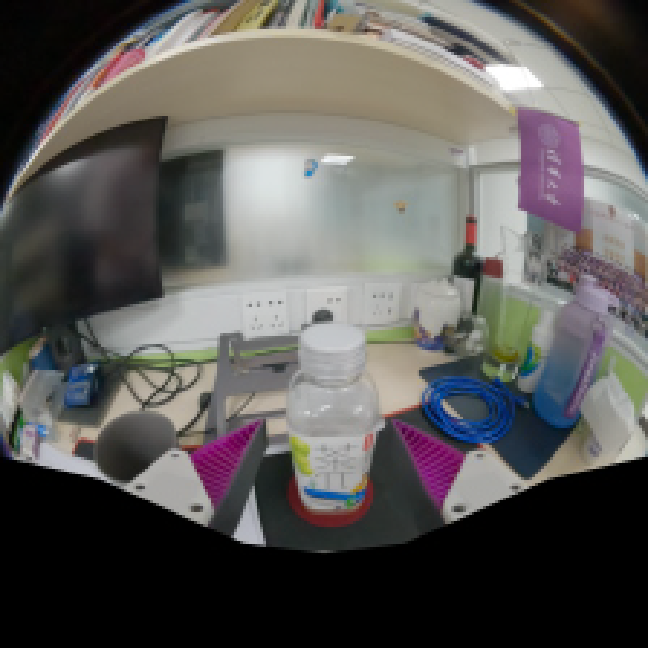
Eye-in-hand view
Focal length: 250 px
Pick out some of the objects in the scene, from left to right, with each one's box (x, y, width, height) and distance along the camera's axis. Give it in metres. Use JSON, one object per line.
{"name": "gray laptop stand", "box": [205, 333, 93, 110], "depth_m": 0.376}
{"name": "clear plastic bottle", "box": [286, 324, 99, 191], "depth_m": 0.126}
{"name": "red coaster", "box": [289, 477, 84, 49], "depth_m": 0.192}
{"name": "blue coiled cable", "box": [422, 376, 107, 67], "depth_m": 0.316}
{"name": "dark wine bottle", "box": [454, 214, 29, 101], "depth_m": 0.463}
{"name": "clear plastic bottle", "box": [477, 257, 41, 125], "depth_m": 0.364}

